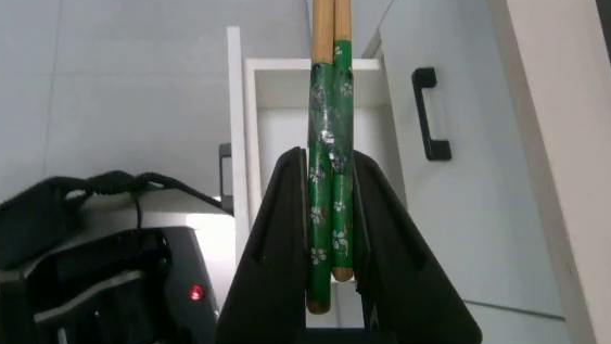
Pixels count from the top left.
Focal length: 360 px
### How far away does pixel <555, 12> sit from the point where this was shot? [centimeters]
27.0 centimeters from the camera.

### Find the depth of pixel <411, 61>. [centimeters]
It's 42.8 centimeters away.

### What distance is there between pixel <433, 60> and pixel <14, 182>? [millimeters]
Approximately 1084 millimeters.

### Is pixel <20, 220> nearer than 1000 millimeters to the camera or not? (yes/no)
yes

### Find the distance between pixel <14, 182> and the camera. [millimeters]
I'd estimate 932 millimeters.

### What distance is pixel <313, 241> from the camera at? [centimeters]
It's roughly 9.4 centimeters from the lens.

